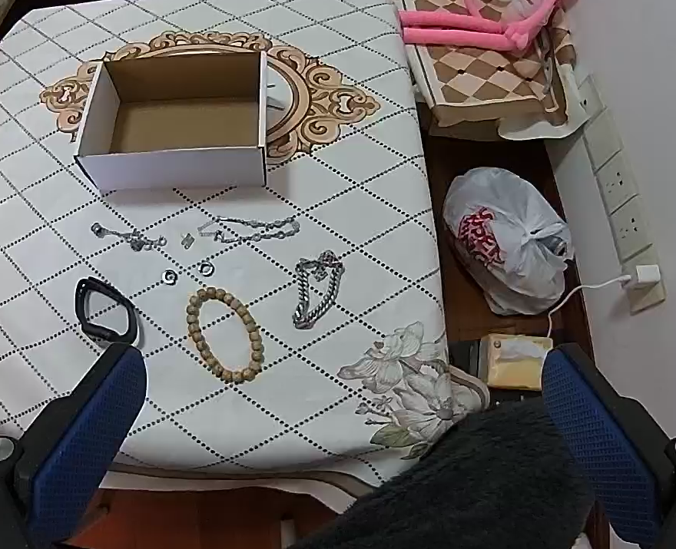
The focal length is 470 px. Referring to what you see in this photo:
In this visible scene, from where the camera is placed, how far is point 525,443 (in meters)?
0.34

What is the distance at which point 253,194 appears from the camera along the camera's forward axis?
45.5 cm

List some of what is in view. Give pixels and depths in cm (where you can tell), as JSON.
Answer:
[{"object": "thick silver chain", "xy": [313, 290]}, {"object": "wooden bead bracelet", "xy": [221, 332]}, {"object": "white plastic bag", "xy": [508, 237], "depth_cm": 75.9}, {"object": "black band", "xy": [105, 312]}]

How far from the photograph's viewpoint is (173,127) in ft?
1.54

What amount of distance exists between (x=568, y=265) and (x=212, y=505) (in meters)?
0.80

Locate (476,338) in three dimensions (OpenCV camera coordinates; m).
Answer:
(0.262, 0.125, 0.872)

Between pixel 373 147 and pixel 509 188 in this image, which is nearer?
pixel 373 147

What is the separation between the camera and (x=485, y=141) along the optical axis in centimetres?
98.2

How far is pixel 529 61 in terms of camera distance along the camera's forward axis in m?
0.85

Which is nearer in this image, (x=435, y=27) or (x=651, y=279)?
(x=651, y=279)

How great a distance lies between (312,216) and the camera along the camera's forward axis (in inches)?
17.86

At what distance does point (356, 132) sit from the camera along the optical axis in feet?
1.60

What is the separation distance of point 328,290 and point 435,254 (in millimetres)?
111

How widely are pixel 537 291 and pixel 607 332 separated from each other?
0.520ft

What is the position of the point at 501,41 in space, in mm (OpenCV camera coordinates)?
(332, -461, 831)

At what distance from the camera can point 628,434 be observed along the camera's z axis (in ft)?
0.23

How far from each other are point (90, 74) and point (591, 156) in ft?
2.74

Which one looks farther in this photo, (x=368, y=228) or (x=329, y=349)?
(x=368, y=228)
